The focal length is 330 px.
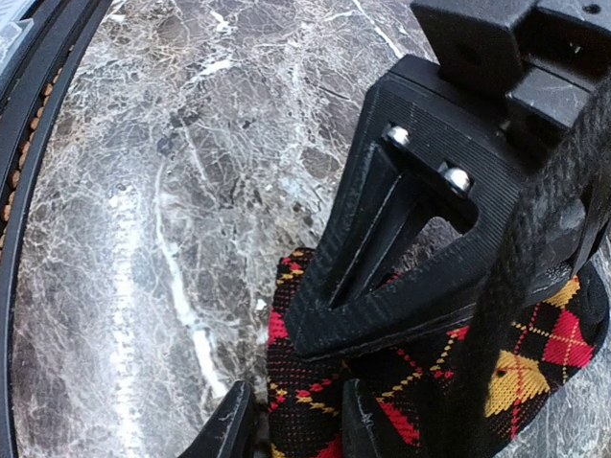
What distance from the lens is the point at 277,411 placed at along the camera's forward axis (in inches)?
3.40

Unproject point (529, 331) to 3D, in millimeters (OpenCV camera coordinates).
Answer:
(108, 49, 128)

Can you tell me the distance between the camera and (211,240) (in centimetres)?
11.8

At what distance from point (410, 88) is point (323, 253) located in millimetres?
50

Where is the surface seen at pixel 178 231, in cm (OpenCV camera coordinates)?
(-4.7, 0.1, 11.7)

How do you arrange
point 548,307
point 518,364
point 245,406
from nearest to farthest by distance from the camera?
point 245,406 → point 518,364 → point 548,307

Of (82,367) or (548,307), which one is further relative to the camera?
(548,307)

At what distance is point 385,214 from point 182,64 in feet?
0.447

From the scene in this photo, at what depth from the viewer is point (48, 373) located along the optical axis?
0.274ft

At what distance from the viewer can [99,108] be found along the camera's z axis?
131mm

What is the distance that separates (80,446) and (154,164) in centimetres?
11.4

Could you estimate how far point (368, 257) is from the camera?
9.5 centimetres

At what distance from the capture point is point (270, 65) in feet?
0.540

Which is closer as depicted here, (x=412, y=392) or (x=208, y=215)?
(x=412, y=392)

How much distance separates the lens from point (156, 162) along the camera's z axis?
0.414 feet

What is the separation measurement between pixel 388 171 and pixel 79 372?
0.394 ft

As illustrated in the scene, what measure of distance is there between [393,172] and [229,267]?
0.216 ft

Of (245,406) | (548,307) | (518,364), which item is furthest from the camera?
(548,307)

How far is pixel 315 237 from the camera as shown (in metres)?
0.128

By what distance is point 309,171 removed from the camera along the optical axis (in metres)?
0.140

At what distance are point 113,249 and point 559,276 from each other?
144mm

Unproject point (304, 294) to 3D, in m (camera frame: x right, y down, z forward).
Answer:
(0.000, 0.019, 0.092)

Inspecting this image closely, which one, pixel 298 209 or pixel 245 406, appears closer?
pixel 245 406
